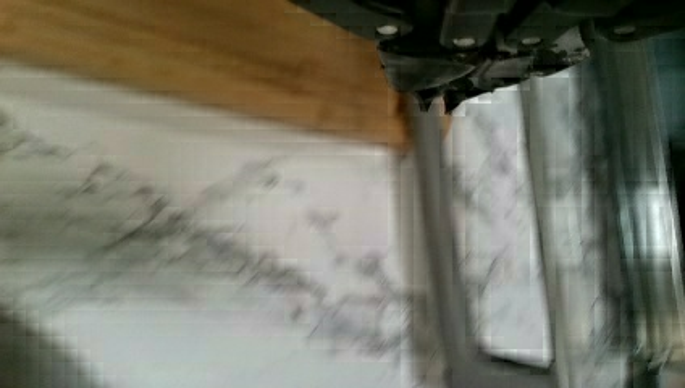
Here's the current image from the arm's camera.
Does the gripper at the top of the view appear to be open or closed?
It appears closed.
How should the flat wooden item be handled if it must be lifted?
Grip it firmly by an edge and keep it level.
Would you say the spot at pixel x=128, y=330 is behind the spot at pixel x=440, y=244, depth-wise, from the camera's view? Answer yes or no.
No.
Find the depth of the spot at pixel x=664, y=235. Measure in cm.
33.9 centimeters.
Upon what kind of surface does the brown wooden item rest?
The brown wooden item rests on a white surface with grey marbling.
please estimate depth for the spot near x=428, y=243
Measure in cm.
24.9 centimeters.
